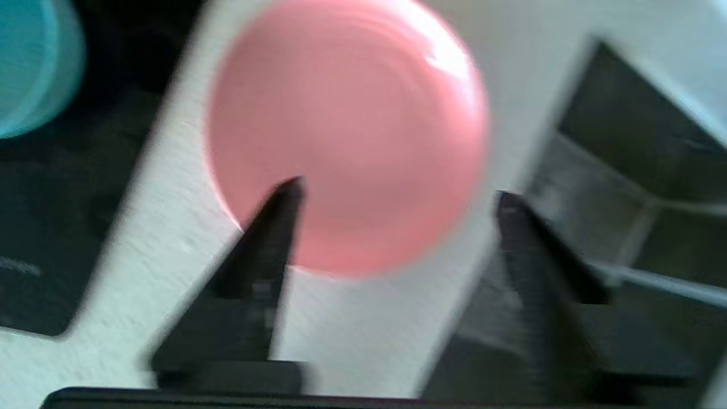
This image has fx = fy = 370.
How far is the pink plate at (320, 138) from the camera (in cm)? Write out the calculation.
Real size ≈ 20.5 cm
Edge pixels: (208, 138), (485, 138)
Apparent size = 485 − 208 = 277 px
Distance from the camera = focal length × real size ÷ apparent size = 370 × 20.5 ÷ 277 = 27.4 cm
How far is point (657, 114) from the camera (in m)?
0.453
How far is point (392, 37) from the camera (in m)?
0.266
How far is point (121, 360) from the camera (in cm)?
25.1
